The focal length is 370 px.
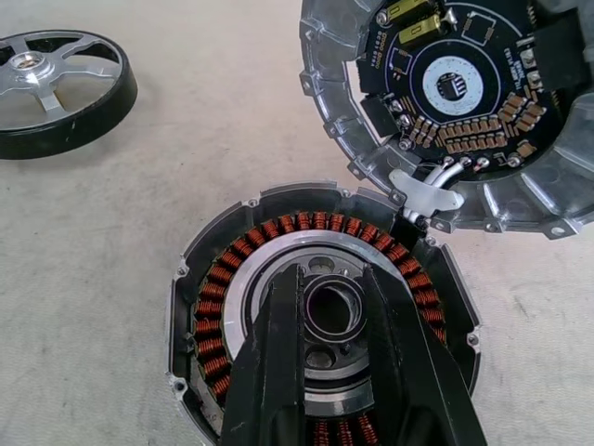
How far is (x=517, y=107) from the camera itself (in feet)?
0.268

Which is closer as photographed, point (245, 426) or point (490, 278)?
point (245, 426)

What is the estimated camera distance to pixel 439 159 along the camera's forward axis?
0.345 feet

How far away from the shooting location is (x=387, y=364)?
68 mm

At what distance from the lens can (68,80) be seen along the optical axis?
0.217m

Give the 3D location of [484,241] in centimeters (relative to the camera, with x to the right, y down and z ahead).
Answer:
(8.2, 0.9, 15.6)

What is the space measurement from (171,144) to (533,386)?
0.182m

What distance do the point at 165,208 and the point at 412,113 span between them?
0.359 ft

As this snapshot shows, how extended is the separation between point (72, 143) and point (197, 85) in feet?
0.267

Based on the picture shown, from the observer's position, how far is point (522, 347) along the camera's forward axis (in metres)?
0.129

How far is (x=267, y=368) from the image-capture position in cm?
6.3

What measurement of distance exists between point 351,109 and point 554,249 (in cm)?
11.2

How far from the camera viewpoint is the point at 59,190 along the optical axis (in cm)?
16.6

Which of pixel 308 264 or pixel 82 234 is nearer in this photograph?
pixel 308 264

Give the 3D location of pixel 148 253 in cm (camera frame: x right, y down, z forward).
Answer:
(-5.8, 1.3, 14.7)

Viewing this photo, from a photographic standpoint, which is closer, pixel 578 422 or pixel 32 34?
pixel 578 422

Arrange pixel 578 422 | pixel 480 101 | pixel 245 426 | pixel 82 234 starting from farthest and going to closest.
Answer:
pixel 82 234 > pixel 578 422 > pixel 480 101 > pixel 245 426

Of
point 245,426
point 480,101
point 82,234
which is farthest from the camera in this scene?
point 82,234

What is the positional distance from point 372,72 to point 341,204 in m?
0.047

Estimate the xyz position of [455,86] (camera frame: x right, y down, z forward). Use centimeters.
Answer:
(3.9, -3.2, 8.9)

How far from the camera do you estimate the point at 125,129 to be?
0.193 meters

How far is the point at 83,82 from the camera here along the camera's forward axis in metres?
0.215
